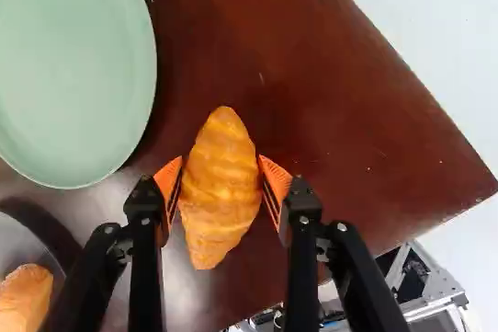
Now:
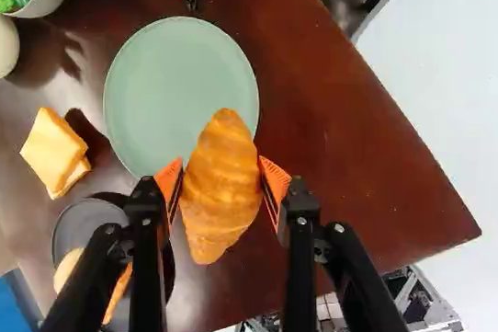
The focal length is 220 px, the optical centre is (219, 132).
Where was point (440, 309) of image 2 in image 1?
[440, 281]
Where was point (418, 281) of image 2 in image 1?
[412, 251]
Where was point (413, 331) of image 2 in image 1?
[410, 311]
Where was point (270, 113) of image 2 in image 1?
[178, 54]
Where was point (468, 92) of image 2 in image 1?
[447, 37]
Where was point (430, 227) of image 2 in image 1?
[423, 191]
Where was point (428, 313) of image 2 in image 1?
[426, 287]
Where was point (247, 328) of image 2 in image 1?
[232, 327]
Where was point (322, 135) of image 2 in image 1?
[253, 75]
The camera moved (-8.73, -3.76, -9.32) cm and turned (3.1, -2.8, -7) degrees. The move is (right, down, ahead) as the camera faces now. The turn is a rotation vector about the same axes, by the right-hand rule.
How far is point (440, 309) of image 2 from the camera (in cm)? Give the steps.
In image 1: (440, 281)
Lens distortion: too large to triangulate
Depth by eye ≈ 43.8 cm
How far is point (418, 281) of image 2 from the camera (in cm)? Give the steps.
In image 1: (412, 251)
Lens distortion: too large to triangulate
Depth by eye ≈ 53.2 cm
